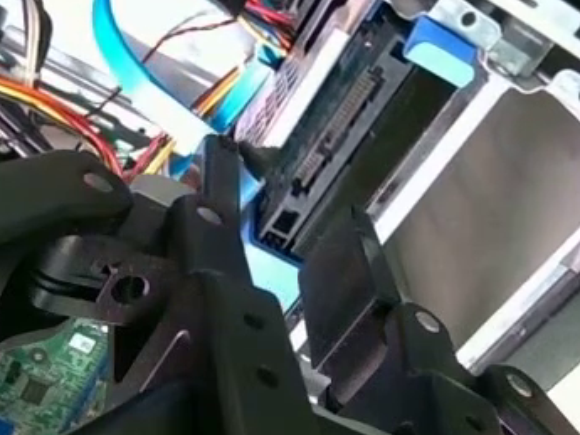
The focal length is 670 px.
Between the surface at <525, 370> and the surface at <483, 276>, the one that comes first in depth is the surface at <525, 370>.
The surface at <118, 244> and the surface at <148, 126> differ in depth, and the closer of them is the surface at <118, 244>.
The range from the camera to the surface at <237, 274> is 108 millimetres.
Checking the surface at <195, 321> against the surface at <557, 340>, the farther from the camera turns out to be the surface at <557, 340>.
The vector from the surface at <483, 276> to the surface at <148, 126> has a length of 177 millimetres.
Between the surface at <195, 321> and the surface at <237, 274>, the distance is 18 millimetres.
